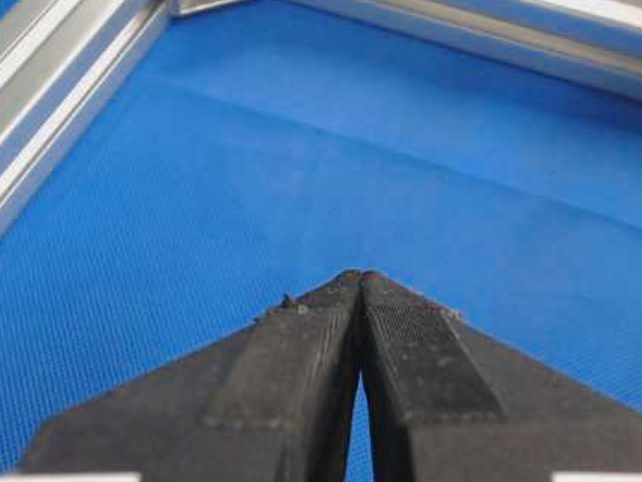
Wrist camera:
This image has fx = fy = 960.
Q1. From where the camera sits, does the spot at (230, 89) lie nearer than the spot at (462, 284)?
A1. no

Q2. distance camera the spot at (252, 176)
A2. 289 millimetres

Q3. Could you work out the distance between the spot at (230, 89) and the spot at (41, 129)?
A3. 64 millimetres

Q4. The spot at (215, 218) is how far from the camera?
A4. 278 millimetres

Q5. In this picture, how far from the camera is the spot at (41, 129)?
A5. 279 millimetres

